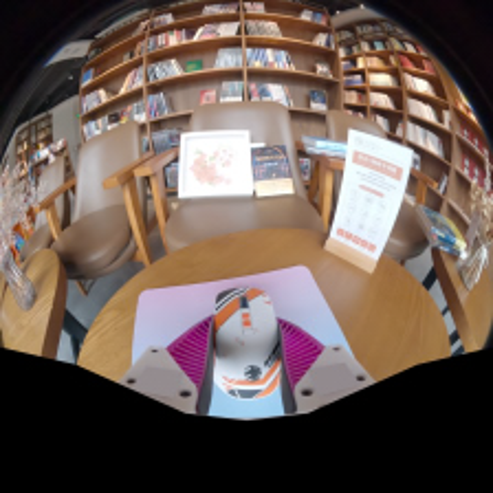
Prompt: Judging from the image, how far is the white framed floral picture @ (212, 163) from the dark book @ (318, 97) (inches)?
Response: 57.0

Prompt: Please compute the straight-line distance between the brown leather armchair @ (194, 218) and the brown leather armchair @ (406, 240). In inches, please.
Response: 28.5

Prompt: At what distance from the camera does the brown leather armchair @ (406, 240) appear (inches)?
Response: 19.3

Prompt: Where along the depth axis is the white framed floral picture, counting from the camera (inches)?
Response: 27.2

